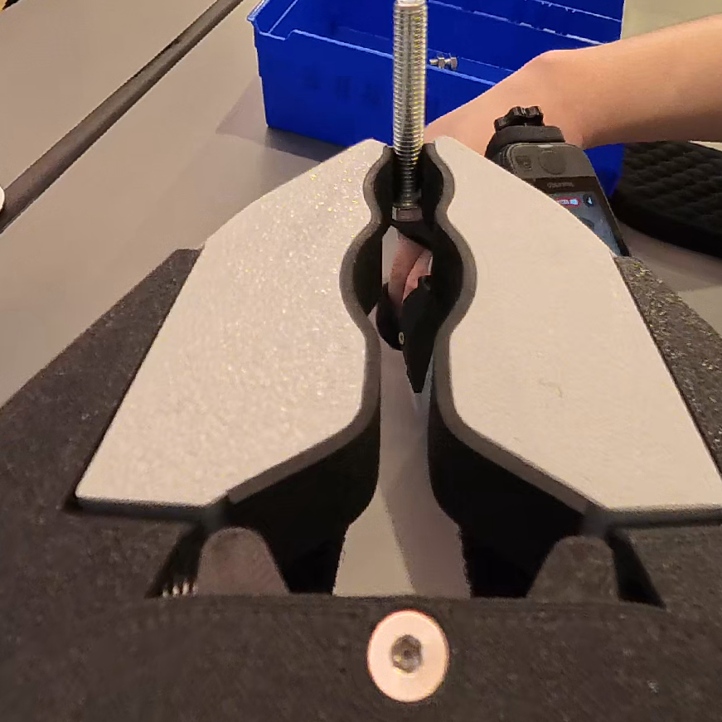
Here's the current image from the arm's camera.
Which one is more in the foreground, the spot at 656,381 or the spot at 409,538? spot at 656,381
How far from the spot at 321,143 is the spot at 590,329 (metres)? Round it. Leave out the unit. 0.48
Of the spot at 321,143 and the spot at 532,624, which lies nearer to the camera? spot at 532,624
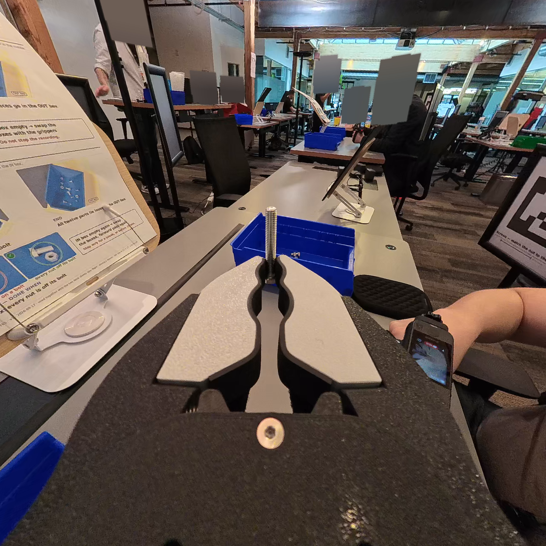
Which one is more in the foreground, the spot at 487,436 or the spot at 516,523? spot at 516,523
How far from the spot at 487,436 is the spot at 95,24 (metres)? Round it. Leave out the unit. 6.58
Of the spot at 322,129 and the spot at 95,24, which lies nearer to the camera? spot at 322,129
